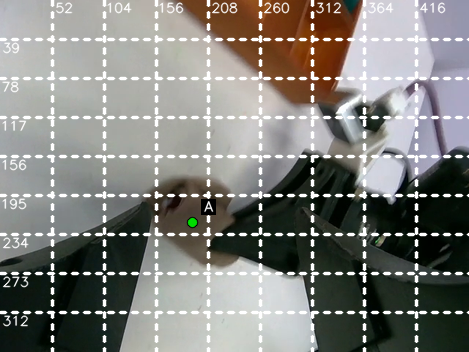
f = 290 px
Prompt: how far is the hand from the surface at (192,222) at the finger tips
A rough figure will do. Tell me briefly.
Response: My estimate: 8 cm.

